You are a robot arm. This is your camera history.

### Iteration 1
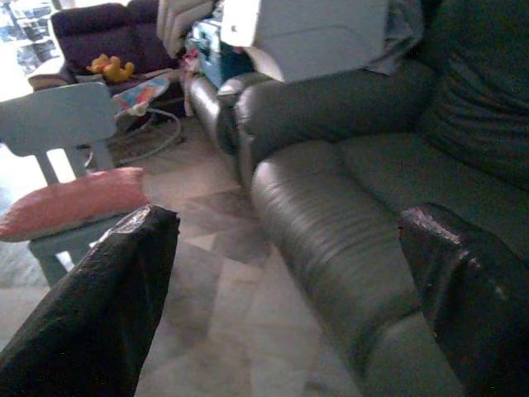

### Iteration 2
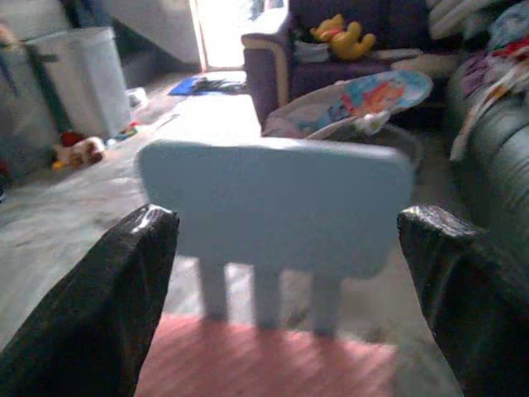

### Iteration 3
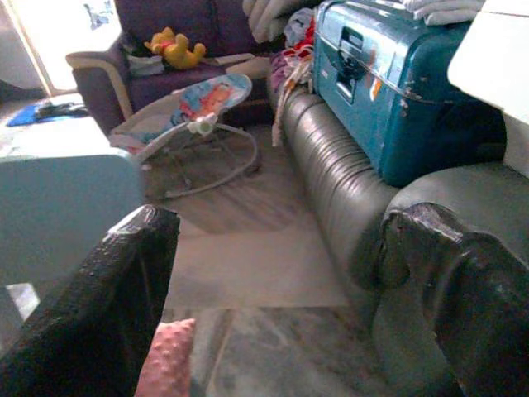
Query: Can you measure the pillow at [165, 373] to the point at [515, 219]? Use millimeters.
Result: 490 mm
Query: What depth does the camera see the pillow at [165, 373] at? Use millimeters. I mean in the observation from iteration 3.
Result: 478 mm
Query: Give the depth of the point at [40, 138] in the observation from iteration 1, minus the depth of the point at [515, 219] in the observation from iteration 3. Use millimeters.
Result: 729 mm
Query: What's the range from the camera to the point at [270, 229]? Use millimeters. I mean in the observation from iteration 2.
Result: 454 mm
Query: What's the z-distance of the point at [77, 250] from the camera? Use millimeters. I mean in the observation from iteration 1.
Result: 1023 mm
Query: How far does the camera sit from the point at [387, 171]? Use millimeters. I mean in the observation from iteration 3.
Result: 617 mm
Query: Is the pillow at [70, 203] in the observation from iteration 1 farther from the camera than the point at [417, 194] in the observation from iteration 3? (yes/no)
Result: yes
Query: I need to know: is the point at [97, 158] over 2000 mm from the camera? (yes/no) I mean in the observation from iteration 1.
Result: no
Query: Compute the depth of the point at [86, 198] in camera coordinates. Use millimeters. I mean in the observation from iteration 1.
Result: 1045 mm
